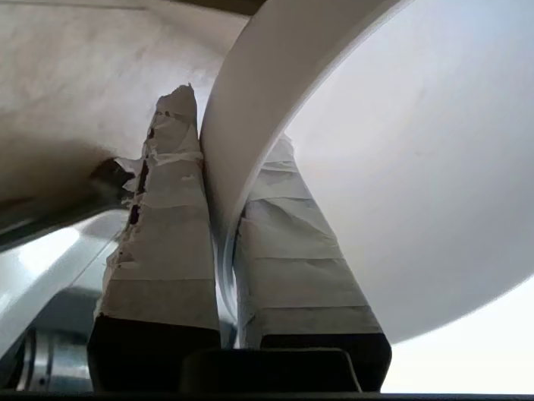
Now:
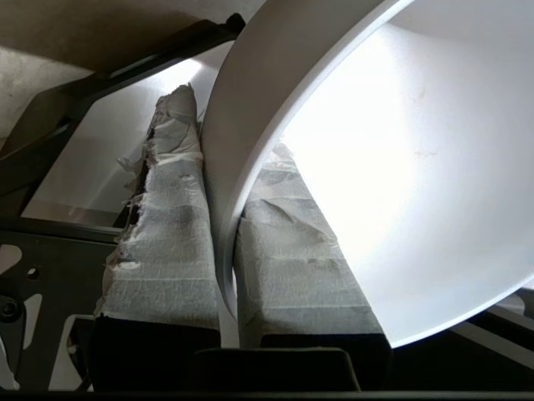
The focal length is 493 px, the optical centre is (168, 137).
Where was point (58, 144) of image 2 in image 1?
out of view
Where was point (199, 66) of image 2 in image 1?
[76, 234]
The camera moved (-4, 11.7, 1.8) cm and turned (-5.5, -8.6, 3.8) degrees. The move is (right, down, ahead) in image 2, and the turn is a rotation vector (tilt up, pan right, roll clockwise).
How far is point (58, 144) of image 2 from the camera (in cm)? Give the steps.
In image 1: out of view, so can't triangulate
Depth by eye ≈ 47.3 cm
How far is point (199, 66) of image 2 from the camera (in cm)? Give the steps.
In image 1: (76, 234)
Lens distortion: small
Corrected for the turn = (76, 234) rotated by (5.5, 8.6, -3.8) degrees = (157, 188)
Shift in y = 188 - 66 = 122 px
Pixels from centre = 188 - 137 = 51 px
Depth = (focal length × move down - pixels from centre × move ahead) / shift = (493 × 11.7 - 51 × 1.8) / 122 = (5768.1 - 91.8) / 122 = 5676.3 / 122 = 46.5 cm
